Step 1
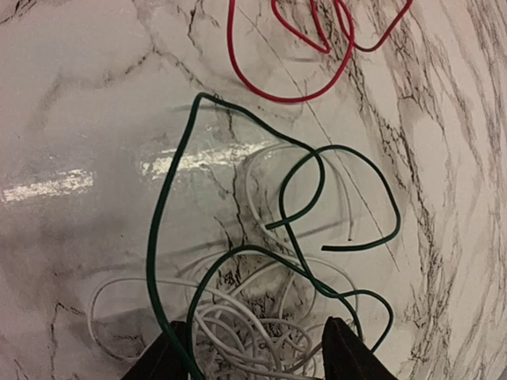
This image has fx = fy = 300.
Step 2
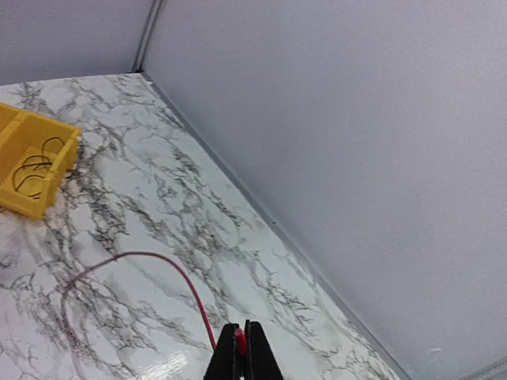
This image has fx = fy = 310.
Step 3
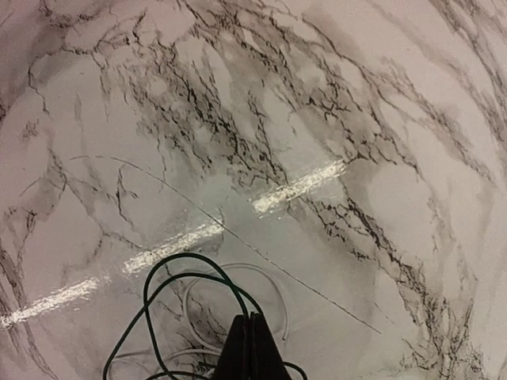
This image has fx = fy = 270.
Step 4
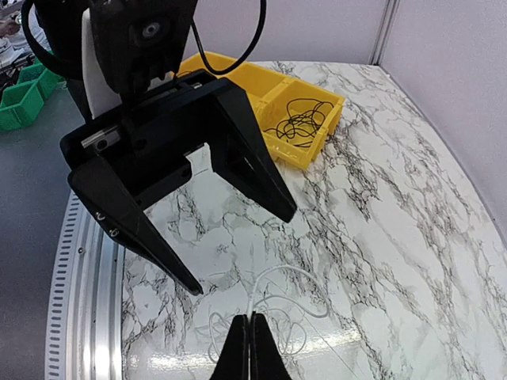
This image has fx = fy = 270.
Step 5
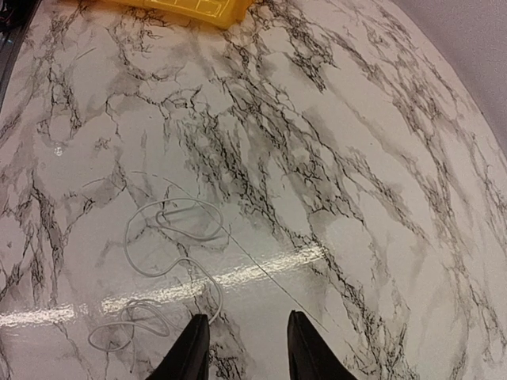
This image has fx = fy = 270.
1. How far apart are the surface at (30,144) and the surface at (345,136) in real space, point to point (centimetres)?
About 33.0 centimetres apart.
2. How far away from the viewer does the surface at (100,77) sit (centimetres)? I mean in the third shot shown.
Roughly 14.7 centimetres.
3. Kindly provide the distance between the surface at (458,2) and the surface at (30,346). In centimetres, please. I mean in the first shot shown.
About 39.2 centimetres apart.
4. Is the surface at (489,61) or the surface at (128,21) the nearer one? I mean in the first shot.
The surface at (128,21), by the look of it.
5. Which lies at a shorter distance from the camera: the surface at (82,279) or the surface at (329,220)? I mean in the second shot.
The surface at (82,279) is the nearer one.
